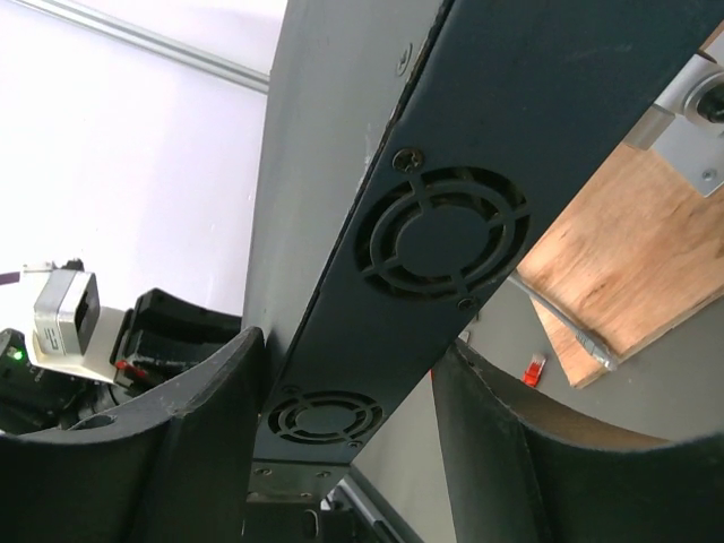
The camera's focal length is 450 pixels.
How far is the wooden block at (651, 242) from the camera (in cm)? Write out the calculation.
True size ≈ 13.3 cm
Opposite edges: (584, 324), (694, 190)
Size in pixels = √((694 - 584)² + (324 - 190)²) = 173 px
Distance = focal length × true size / size in pixels = 450 × 13.3 / 173 = 34.6 cm
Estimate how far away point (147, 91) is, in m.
0.864
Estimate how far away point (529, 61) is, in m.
0.067
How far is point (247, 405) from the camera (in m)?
0.083
